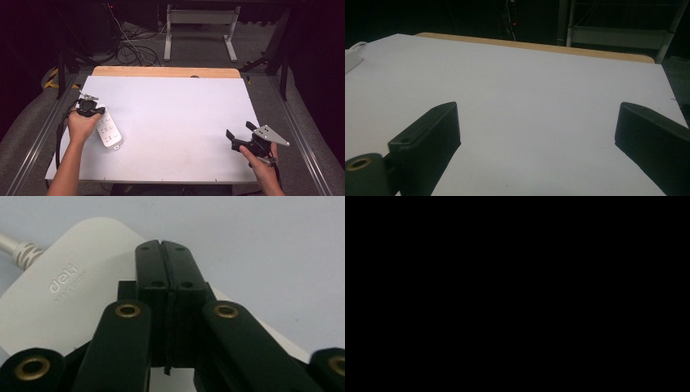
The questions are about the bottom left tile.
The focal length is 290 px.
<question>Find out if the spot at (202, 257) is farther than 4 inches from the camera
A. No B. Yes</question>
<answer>B</answer>
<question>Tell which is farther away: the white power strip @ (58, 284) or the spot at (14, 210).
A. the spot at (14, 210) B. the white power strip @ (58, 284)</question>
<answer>A</answer>
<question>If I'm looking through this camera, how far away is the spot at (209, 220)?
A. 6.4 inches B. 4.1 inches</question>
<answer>A</answer>
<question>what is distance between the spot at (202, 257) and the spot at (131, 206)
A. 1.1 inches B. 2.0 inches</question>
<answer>B</answer>
